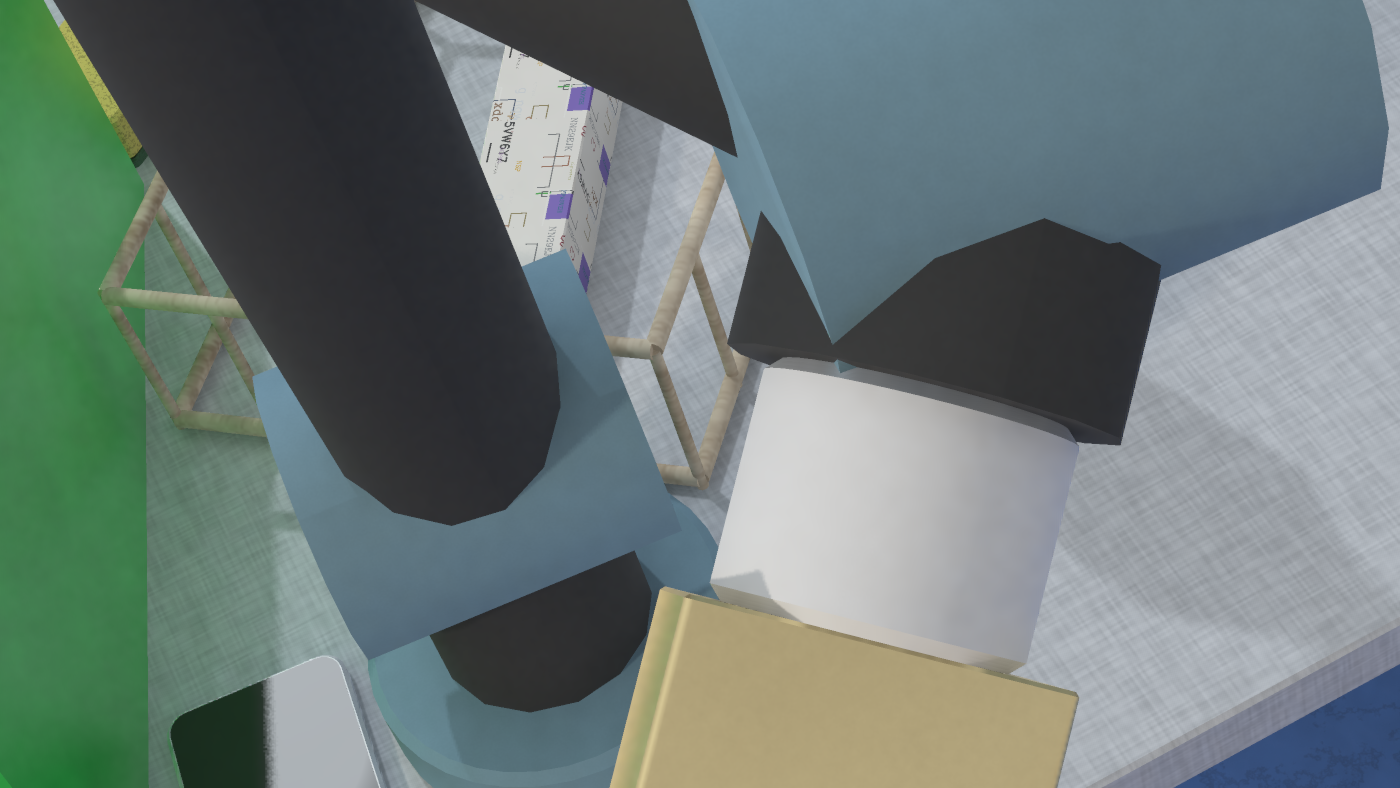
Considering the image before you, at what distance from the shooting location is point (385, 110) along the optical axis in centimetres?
77.1

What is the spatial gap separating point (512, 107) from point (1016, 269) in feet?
2.402

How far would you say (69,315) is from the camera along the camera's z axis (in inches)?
46.92

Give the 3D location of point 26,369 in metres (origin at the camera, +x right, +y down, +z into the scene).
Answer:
(-0.255, -0.009, 1.121)

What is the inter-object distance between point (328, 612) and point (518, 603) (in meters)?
0.170

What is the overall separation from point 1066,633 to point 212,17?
0.509 m

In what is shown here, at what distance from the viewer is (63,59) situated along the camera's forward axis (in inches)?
49.99

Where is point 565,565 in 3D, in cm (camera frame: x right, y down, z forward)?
(-4.6, 5.9, 101.3)

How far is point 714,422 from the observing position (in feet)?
3.900

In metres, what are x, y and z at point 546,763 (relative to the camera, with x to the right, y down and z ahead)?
(-0.056, 0.134, 1.077)

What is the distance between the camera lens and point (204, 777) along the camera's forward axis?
1.138m

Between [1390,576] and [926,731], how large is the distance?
1.819 ft

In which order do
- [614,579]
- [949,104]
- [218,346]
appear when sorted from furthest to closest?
[218,346] > [614,579] > [949,104]

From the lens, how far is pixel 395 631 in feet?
3.306

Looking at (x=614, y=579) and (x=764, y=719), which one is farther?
(x=614, y=579)

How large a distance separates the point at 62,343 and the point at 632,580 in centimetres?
26.0

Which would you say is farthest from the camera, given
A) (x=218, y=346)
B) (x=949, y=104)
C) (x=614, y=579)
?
(x=218, y=346)

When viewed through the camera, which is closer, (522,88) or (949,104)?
(949,104)

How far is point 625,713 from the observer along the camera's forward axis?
3.552 feet

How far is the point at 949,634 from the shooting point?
1.877 feet

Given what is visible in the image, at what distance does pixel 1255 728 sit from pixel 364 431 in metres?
0.366

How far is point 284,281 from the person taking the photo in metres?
0.823
